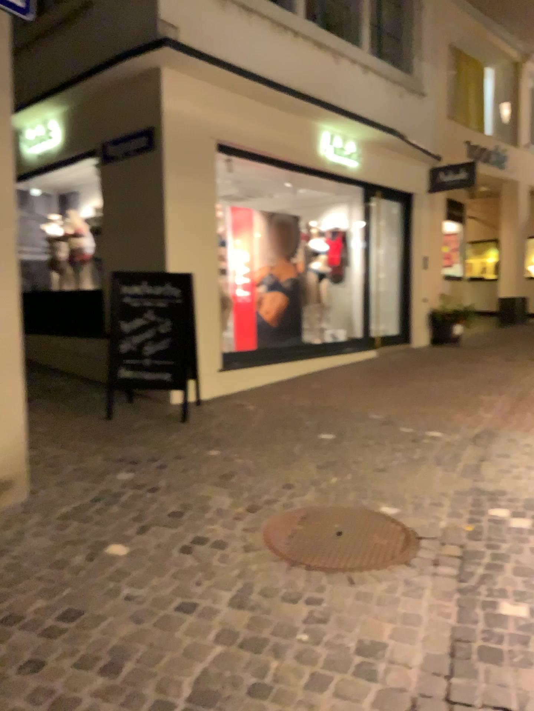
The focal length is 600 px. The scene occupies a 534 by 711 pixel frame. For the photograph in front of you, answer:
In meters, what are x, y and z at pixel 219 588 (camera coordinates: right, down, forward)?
(-0.18, 0.97, 2.40)

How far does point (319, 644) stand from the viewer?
2031 millimetres

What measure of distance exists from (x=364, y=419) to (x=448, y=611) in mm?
2700

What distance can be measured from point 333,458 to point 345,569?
1453 millimetres

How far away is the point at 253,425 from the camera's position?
186 inches

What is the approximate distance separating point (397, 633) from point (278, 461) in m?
1.89

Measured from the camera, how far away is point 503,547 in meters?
2.69

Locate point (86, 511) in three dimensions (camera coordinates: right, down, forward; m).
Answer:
(-0.94, 0.86, 3.14)

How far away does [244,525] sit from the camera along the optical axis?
3.00m

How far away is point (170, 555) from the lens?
2668 millimetres

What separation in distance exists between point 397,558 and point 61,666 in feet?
4.71

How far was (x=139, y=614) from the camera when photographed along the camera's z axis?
222cm

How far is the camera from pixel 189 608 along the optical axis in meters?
2.26

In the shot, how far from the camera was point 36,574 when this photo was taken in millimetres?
2516

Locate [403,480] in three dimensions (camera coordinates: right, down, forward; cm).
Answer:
(82, 80, 359)

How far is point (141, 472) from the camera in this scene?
370 centimetres

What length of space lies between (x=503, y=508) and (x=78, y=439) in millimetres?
2870
